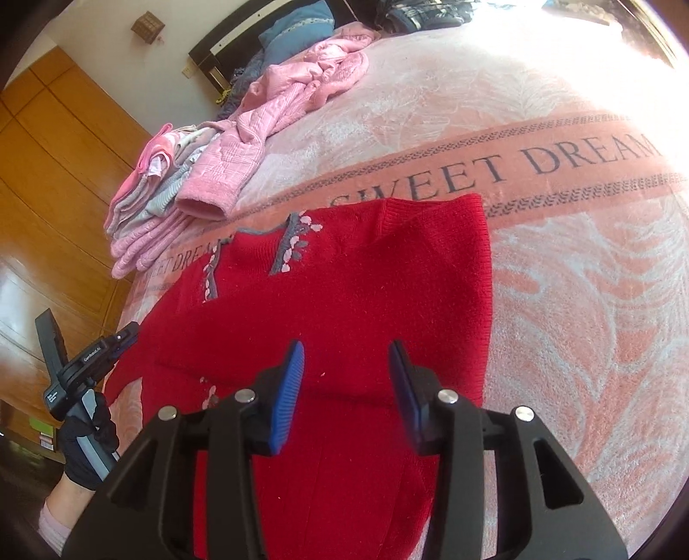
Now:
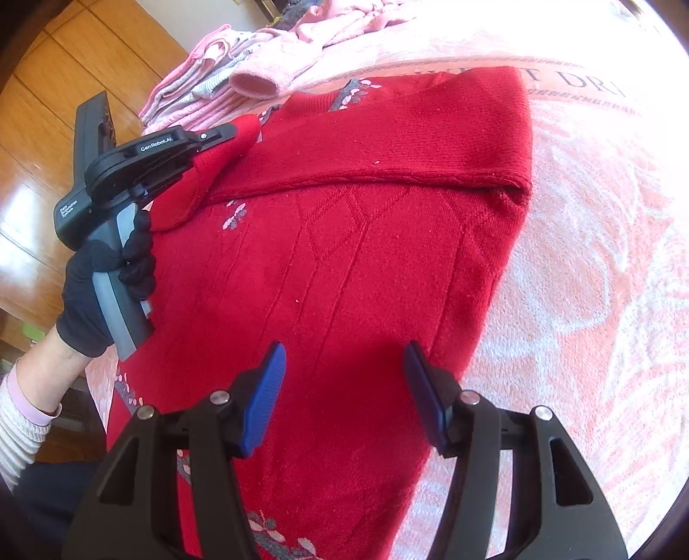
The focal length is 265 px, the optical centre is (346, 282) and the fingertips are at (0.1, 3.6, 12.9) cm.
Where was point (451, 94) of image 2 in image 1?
[396, 259]
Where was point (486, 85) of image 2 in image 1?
[437, 239]
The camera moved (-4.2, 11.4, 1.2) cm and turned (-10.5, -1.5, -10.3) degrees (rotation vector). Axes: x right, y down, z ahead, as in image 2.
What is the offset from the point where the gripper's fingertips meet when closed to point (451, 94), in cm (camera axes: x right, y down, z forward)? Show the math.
Match in image 1: (396, 259)
Lens distortion: too large to triangulate
Depth by eye ≈ 16.4 cm
Right of the camera ≈ 8.7 cm
Down from the camera ≈ -15.5 cm
Offset = (right, down, depth) − fingertips = (8.7, -15.5, 16.4) − (0.1, 3.6, 12.9) = (8.6, -19.1, 3.5) cm
Between the fingers? no
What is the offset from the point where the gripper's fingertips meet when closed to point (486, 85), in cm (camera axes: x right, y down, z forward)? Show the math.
Match in image 1: (437, 239)
Lens distortion: too large to triangulate
Depth by eye ≈ 14.6 cm
Right of the camera ≈ 11.4 cm
Down from the camera ≈ -16.0 cm
Offset = (right, down, depth) − fingertips = (11.4, -16.0, 14.6) − (0.1, 3.6, 12.9) = (11.3, -19.6, 1.7) cm
Between the fingers? no
